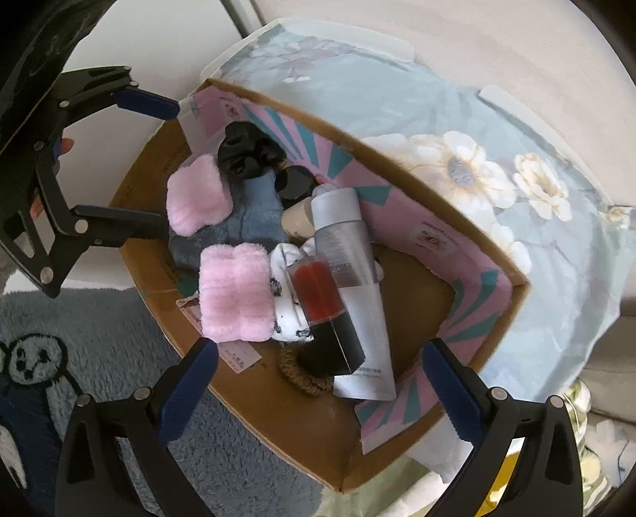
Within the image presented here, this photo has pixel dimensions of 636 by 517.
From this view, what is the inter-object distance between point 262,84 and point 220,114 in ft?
0.39

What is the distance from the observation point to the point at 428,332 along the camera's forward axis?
0.626 ft

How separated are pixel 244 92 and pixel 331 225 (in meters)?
0.14

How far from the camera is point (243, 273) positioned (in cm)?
17.2

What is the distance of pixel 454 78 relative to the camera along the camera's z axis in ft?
0.72

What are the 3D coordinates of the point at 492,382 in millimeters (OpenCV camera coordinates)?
(171, 112, 173)

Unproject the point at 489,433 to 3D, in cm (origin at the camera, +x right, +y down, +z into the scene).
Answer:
(5.2, 5.0, 4.7)

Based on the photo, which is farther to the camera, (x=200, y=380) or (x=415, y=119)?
(x=415, y=119)

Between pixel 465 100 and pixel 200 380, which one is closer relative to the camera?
pixel 200 380

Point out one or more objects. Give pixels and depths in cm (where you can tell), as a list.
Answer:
- red-and-black bottle [326, 310]
- brown hair tie [302, 378]
- white tube [350, 271]: 16.5 cm

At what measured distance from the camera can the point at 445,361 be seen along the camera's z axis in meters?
0.09

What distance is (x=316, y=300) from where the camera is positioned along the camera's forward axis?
150mm

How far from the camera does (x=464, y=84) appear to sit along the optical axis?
21.4 cm

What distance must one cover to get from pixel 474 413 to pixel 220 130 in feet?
1.00

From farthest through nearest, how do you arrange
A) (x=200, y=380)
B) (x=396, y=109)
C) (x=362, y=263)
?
1. (x=396, y=109)
2. (x=362, y=263)
3. (x=200, y=380)

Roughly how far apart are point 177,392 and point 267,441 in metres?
0.08

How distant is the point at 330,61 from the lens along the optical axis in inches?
10.12

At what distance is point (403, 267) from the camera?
0.20m
